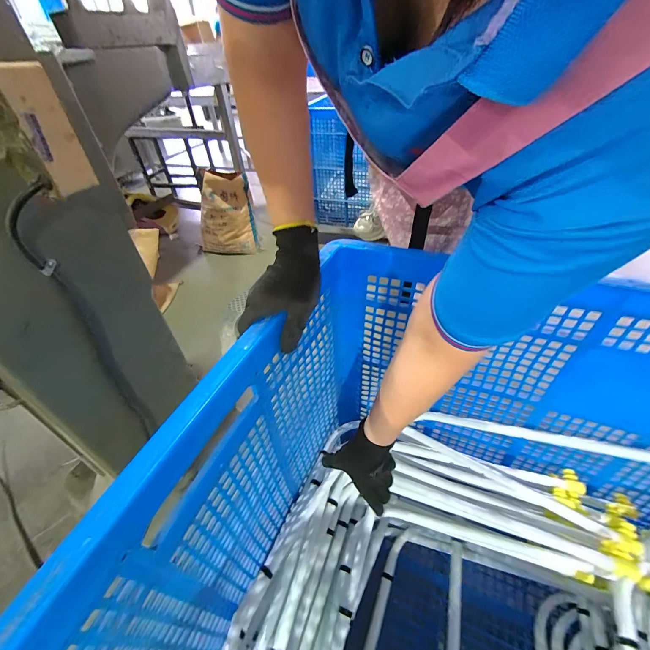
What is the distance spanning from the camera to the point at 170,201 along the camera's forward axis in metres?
2.19

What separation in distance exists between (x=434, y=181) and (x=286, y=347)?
0.22m

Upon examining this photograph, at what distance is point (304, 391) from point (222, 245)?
1.56 meters

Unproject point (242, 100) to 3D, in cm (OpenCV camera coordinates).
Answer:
(-8.0, -21.9, 30.6)

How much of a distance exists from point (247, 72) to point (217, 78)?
5.262ft

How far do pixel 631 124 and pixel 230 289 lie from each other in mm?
2045

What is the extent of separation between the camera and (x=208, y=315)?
190.6cm

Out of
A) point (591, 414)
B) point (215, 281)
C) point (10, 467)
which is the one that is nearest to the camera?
point (591, 414)

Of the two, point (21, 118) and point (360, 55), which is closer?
point (360, 55)

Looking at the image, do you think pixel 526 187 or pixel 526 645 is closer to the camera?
pixel 526 187

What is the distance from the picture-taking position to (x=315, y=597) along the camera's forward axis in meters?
0.48

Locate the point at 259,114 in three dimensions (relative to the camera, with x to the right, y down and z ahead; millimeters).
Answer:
(-65, -211, 313)

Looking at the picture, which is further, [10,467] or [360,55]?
[10,467]

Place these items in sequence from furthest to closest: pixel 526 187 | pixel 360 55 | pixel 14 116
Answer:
pixel 14 116 → pixel 360 55 → pixel 526 187

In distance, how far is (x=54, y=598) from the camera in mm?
175

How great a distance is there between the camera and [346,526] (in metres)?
0.55

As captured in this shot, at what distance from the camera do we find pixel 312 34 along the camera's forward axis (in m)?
0.23

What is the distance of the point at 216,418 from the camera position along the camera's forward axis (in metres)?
0.28

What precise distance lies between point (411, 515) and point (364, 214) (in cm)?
106.9

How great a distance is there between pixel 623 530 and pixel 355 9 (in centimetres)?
70.7

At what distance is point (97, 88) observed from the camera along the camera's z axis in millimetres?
416

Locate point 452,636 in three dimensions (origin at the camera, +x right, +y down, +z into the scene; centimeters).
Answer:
(19.2, 46.9, 47.1)

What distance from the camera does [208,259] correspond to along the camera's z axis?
6.526ft
